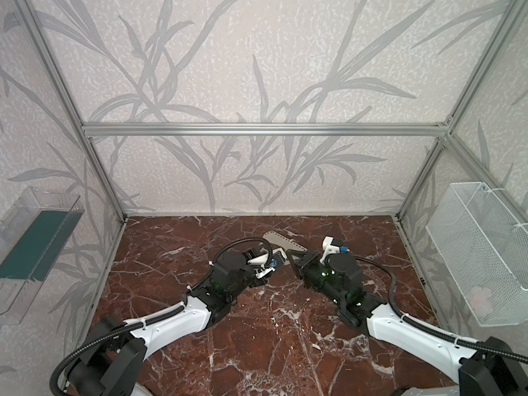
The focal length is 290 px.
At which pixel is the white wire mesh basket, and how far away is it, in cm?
(513, 283), 61.6 cm
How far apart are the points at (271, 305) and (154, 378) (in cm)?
41.3
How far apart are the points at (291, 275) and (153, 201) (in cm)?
64.6
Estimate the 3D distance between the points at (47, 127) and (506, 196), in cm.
125.8
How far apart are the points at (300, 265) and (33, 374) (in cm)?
76.0
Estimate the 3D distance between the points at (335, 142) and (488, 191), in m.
0.47
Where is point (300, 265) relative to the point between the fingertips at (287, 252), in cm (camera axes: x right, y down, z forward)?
1.9, 2.9, -10.3
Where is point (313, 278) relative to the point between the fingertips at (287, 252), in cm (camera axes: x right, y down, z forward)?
5.2, 5.9, -9.8
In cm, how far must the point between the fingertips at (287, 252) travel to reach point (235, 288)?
19.7
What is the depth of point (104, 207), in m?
1.16
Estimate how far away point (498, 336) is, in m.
0.81
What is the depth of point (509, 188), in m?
0.78
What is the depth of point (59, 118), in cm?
88.0
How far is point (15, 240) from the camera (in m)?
0.71
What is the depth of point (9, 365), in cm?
70.5
